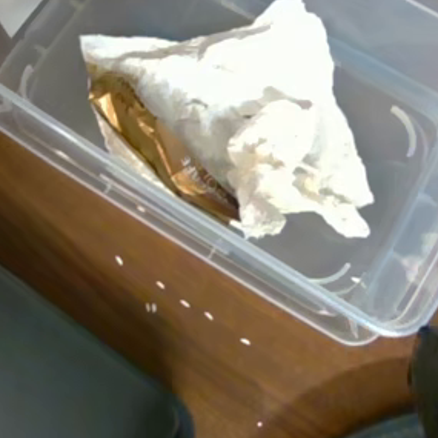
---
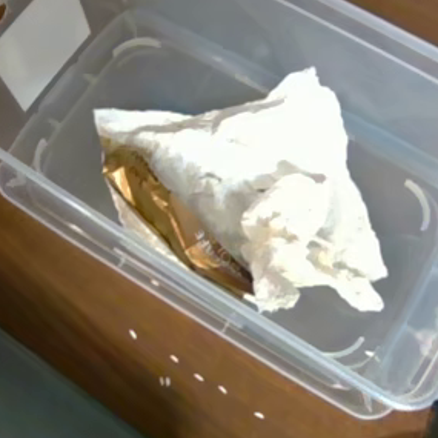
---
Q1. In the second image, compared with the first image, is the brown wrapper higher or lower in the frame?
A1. lower

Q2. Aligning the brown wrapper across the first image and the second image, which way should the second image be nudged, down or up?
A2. up

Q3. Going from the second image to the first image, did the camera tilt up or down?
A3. down

